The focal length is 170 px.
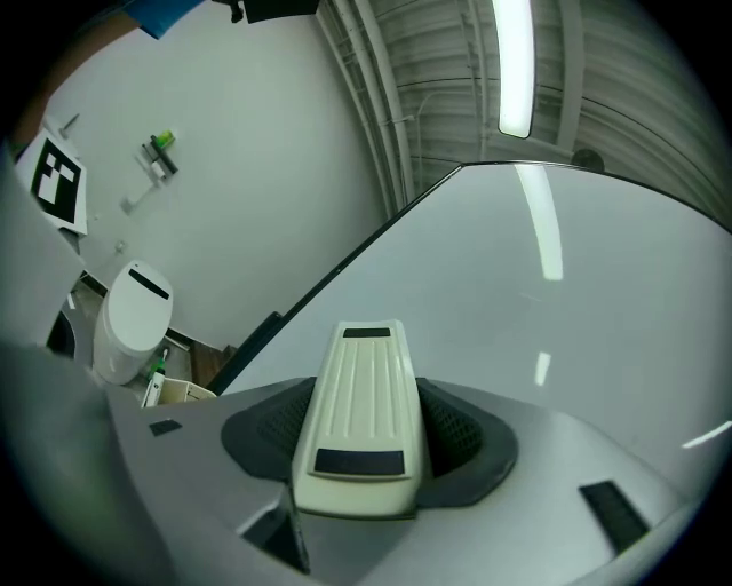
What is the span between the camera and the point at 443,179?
1.188 feet

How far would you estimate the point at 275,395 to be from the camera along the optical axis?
0.206 feet

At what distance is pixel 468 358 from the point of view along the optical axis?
112mm

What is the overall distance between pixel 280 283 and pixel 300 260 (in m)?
0.321

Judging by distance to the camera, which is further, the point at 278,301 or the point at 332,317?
the point at 278,301

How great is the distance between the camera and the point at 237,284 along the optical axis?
4.645 feet

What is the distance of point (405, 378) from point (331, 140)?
2016mm

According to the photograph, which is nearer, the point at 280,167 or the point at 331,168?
the point at 280,167

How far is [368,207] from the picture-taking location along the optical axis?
203.9 centimetres

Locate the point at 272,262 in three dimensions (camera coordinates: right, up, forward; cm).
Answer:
(-91.9, 30.7, 157.8)

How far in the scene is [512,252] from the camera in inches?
5.90

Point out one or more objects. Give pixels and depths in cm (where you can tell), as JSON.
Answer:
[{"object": "eraser", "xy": [360, 413], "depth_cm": 6.8}, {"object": "board", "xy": [572, 299]}]

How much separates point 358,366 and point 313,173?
72.66 inches

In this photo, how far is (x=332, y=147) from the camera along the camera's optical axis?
1383 millimetres

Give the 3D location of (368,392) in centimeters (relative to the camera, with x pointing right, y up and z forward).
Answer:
(0.2, -4.8, 7.8)

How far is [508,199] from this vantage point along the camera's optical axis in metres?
0.210

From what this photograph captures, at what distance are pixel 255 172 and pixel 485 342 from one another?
1.734 metres

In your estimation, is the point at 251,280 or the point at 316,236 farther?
the point at 316,236
